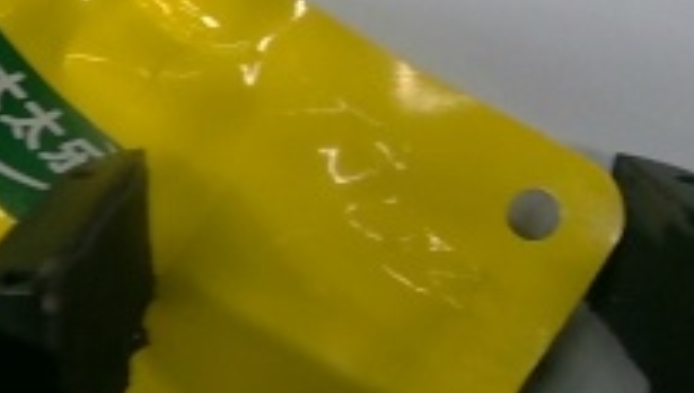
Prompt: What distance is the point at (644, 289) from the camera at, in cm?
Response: Close to 8.3 cm.

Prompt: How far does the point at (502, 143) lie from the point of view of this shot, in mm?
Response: 89 mm.

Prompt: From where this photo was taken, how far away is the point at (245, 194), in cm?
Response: 8.8 cm, roughly.

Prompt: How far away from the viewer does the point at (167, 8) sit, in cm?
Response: Its depth is about 10.5 cm.

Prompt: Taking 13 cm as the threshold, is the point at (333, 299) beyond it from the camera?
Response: no

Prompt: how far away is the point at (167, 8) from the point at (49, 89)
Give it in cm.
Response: Just about 2.1 cm.

